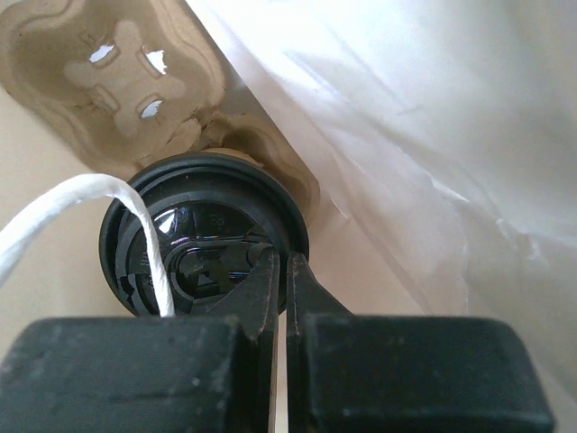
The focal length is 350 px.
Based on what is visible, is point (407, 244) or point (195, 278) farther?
point (407, 244)

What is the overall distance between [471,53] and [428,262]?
0.19 meters

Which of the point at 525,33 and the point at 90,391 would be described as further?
the point at 525,33

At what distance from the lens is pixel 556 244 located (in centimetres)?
36.3

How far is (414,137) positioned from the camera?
0.29 metres

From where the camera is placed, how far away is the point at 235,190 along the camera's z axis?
0.468 ft

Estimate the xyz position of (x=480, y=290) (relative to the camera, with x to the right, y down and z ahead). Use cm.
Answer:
(20.4, 7.9, 37.5)

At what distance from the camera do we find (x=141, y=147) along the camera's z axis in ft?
0.84

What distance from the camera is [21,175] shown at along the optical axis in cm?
25.6

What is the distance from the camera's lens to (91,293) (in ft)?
0.99

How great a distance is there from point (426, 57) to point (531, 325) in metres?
0.33

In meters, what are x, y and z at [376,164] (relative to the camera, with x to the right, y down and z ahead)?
(0.073, -0.044, 0.299)

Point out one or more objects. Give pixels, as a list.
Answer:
- carrier (118, 63)

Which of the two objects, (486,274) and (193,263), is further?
(486,274)

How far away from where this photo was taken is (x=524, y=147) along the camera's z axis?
311mm

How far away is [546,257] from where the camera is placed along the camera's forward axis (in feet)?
1.21

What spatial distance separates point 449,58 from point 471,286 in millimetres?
232

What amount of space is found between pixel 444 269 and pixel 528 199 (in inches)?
4.03
